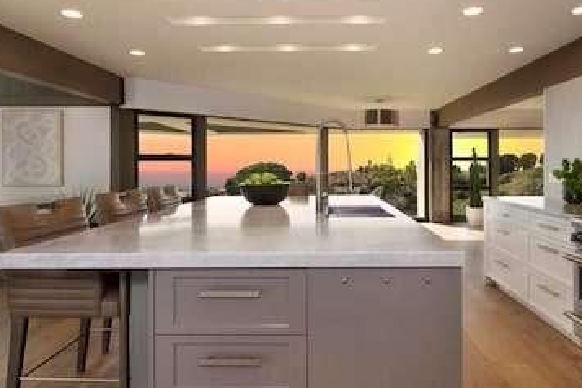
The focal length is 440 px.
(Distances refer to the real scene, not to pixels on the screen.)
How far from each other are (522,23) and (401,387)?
9.89ft

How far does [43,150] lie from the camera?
18.8 feet

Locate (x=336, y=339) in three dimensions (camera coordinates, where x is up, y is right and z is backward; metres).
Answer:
(-0.51, 0.17, -1.55)

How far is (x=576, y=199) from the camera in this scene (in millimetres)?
3337

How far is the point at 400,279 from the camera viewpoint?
151cm

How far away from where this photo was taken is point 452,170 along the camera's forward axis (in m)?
8.95

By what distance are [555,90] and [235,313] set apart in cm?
400

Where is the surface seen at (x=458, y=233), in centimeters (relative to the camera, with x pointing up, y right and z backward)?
(-69, 299, -756)

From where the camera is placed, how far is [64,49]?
426cm

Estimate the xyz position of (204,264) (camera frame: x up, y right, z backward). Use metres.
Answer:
(-0.24, -0.29, -1.53)

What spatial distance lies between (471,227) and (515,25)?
18.4 ft

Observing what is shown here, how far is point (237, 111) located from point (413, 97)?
287 cm

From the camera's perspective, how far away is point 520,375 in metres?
2.47

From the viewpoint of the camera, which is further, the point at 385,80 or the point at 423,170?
the point at 423,170

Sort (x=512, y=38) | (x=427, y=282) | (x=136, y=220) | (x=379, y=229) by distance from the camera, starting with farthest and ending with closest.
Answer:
(x=512, y=38) > (x=136, y=220) > (x=379, y=229) > (x=427, y=282)

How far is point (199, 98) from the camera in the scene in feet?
20.2

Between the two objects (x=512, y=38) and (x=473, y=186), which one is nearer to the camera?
(x=512, y=38)

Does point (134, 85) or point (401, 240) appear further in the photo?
point (134, 85)

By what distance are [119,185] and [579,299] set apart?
16.7ft

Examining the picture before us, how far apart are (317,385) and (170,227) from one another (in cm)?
102

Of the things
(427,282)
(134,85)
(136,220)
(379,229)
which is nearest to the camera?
(427,282)

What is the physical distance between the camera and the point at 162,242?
173cm

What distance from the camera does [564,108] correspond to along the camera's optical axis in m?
3.90
